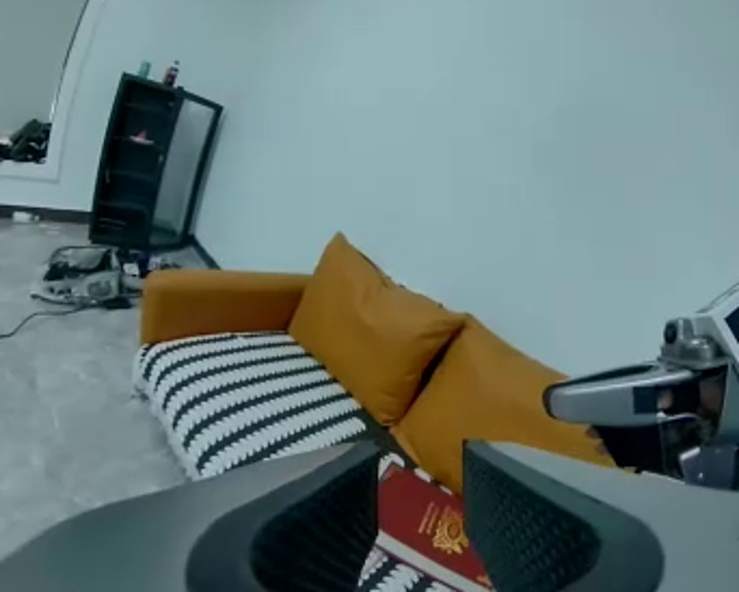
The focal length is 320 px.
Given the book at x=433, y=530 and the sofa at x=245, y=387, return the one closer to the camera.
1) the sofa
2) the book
2
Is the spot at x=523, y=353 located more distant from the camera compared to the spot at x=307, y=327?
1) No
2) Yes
1
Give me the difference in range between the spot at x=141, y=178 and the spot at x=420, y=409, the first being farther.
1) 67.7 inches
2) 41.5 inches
2
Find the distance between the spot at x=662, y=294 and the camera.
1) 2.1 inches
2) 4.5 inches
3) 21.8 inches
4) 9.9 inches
3
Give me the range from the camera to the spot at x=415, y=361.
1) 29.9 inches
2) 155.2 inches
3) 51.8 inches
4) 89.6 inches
1
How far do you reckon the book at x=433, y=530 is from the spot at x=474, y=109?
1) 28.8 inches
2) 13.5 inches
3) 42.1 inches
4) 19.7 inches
3
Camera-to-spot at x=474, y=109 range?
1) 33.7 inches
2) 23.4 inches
1
